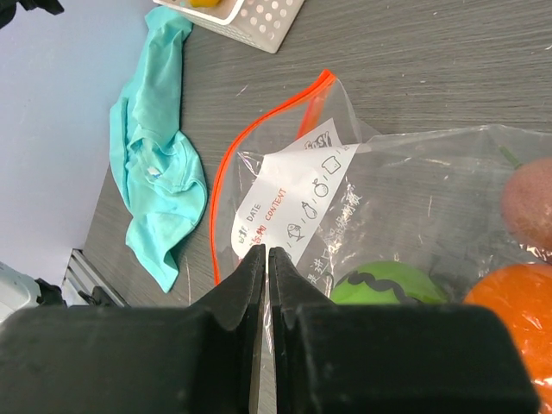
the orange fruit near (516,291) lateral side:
Right
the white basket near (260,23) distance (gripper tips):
34.4 centimeters
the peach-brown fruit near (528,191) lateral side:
Right
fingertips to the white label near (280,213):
7.2 centimeters
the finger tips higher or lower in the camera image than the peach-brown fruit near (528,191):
Lower
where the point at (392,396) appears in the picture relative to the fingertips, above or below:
Below
